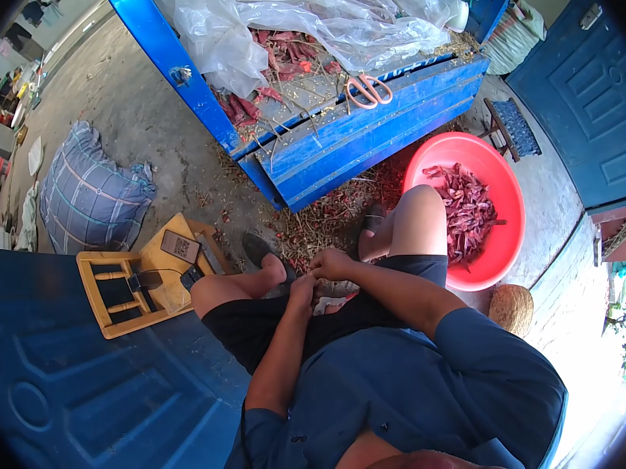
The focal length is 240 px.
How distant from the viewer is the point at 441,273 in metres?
0.484

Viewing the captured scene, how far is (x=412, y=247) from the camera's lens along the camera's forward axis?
1.675 ft

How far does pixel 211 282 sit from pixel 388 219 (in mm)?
501

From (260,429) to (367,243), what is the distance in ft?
2.232

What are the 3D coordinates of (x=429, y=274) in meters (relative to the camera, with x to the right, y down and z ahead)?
(0.252, 0.087, 0.472)

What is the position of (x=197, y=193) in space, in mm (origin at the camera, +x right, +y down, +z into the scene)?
(-560, -199, 1054)

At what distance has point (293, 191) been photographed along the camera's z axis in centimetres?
62.1

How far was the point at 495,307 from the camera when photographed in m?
0.905

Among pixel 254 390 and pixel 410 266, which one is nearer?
pixel 254 390

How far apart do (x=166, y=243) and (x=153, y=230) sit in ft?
1.594

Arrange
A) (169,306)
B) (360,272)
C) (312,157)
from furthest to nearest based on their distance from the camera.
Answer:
(169,306), (312,157), (360,272)

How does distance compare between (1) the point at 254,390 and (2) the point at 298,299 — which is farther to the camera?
(2) the point at 298,299

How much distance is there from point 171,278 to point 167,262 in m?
0.057

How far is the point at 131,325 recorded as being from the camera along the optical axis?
0.542m

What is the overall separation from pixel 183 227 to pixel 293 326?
1.655 ft

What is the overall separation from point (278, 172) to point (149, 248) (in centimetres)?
59.6

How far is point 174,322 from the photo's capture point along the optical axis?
0.757 m

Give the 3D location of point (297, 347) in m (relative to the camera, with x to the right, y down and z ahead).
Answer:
(-0.033, 0.242, 0.476)

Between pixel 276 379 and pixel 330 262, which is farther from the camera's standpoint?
pixel 330 262

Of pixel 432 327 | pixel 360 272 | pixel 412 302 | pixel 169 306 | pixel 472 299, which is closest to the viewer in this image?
pixel 432 327

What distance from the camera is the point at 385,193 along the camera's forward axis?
101.6cm

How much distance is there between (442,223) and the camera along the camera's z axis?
514mm

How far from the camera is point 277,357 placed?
1.454 ft
